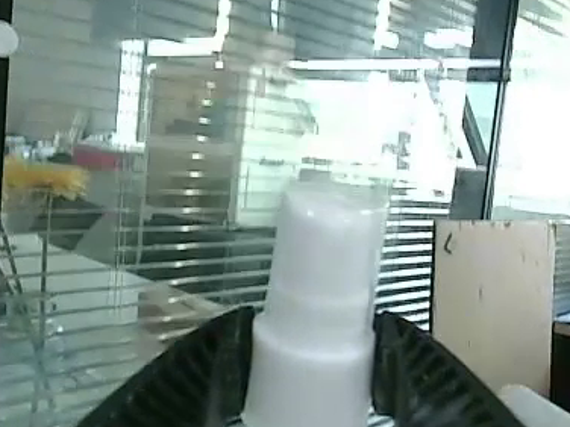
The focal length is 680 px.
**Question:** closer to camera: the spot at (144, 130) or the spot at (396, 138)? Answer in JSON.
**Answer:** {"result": "spot at (144, 130)"}

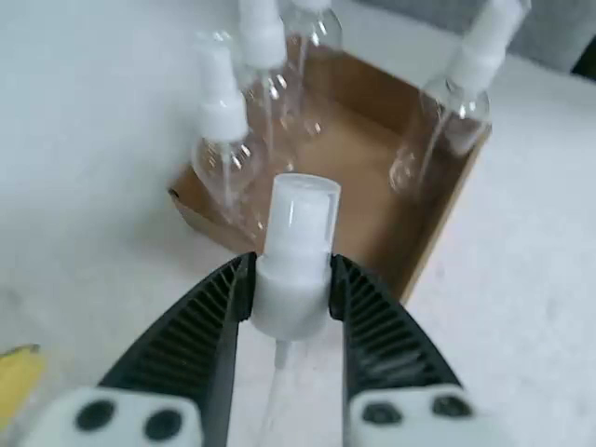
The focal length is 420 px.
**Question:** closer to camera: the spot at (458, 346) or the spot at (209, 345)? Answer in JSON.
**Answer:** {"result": "spot at (209, 345)"}

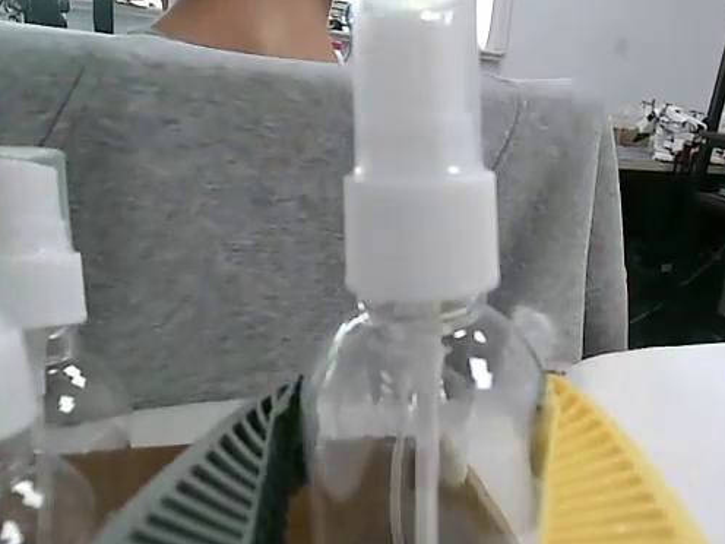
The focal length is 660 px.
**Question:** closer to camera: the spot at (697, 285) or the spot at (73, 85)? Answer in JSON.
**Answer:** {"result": "spot at (73, 85)"}

